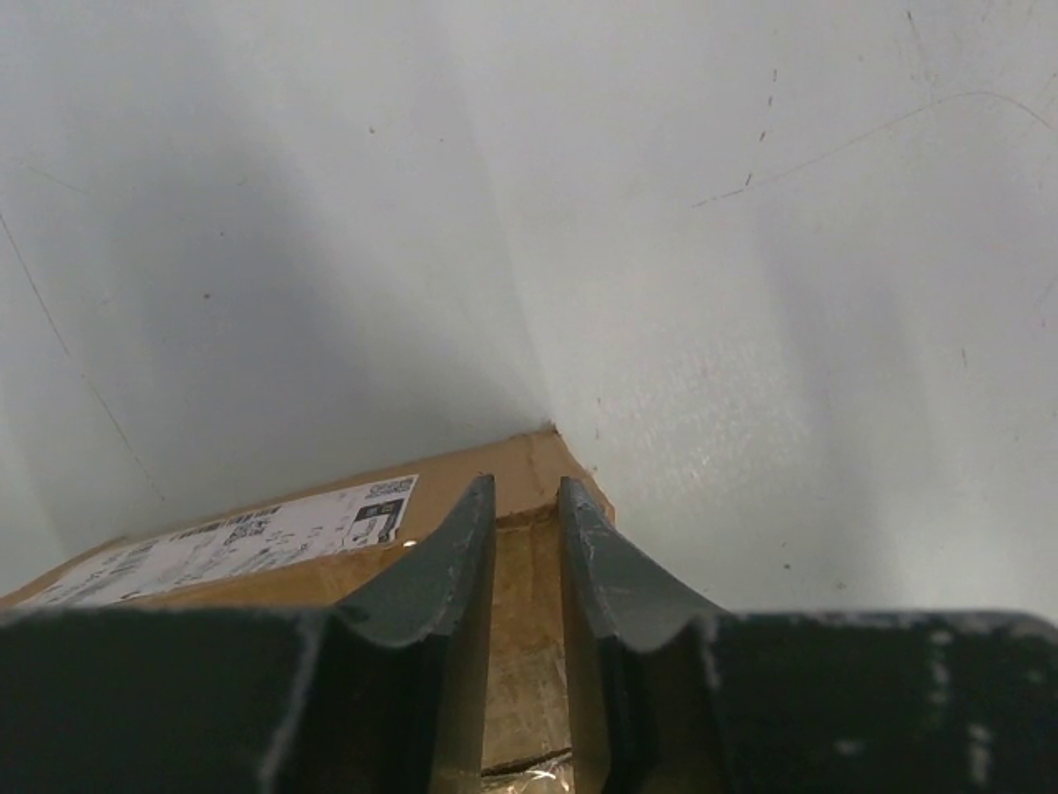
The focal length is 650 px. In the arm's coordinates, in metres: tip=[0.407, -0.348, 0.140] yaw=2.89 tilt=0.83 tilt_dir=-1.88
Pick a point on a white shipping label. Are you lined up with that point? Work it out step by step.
White shipping label: at (351, 520)
Going straight down, the gripper lands at: (512, 428)
Gap right in the picture ≈ -0.050 m
Gap up in the picture ≈ -0.019 m
Picture right, in the arm's axes = (cos(yaw), sin(yaw)) = (cos(2.89), sin(2.89)) = (-0.969, 0.249)
Picture up, in the arm's axes = (-sin(yaw), cos(yaw)) = (-0.249, -0.969)
Move = gap right * picture right + gap up * picture up = -0.050 * (-0.969, 0.249) + (-0.019) * (-0.249, -0.969) = (0.053, 0.006) m
New position = tip + move = (0.407, -0.348) + (0.053, 0.006) = (0.460, -0.342) m
Length of the move = sqrt(0.053^2 + 0.006^2) = 0.053 m
Lined up (within 0.02 m)? 0.053 >= 0.02, so no
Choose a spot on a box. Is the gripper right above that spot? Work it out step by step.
Box: at (526, 728)
Going straight down, the gripper lands at: (512, 428)
Gap right in the picture ≈ -0.001 m
Gap up in the picture ≈ -0.056 m
Picture right, in the arm's axes = (cos(yaw), sin(yaw)) = (cos(2.89), sin(2.89)) = (-0.969, 0.249)
Picture up, in the arm's axes = (-sin(yaw), cos(yaw)) = (-0.249, -0.969)
Move = gap right * picture right + gap up * picture up = -0.001 * (-0.969, 0.249) + (-0.056) * (-0.249, -0.969) = (0.015, 0.054) m
New position = tip + move = (0.407, -0.348) + (0.015, 0.054) = (0.422, -0.294) m
Length of the move = sqrt(0.015^2 + 0.054^2) = 0.056 m
Lined up (within 0.02 m)? 0.056 >= 0.02, so no
